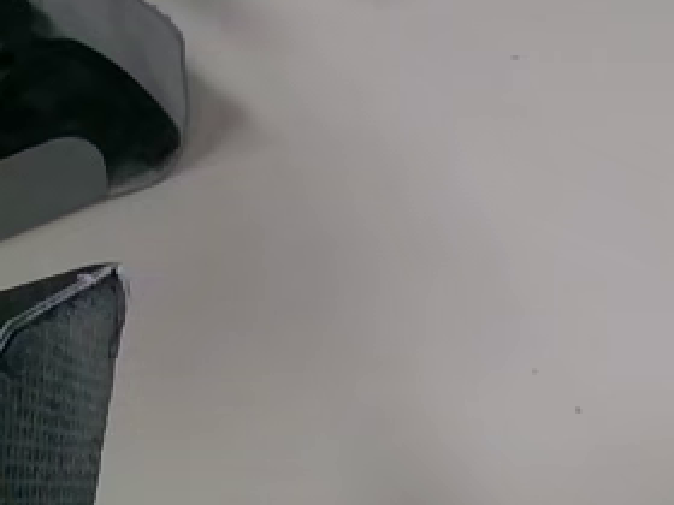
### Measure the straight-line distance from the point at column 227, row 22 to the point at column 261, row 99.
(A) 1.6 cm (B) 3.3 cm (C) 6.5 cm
C

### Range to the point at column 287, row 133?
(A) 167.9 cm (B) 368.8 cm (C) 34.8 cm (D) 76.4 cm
C

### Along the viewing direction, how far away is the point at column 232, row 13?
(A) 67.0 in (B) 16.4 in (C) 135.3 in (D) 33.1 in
B

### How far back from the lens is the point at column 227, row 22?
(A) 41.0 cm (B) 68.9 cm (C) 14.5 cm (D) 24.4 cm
A

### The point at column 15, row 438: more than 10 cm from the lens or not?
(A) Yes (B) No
B

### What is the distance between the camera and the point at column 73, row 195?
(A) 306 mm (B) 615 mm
A

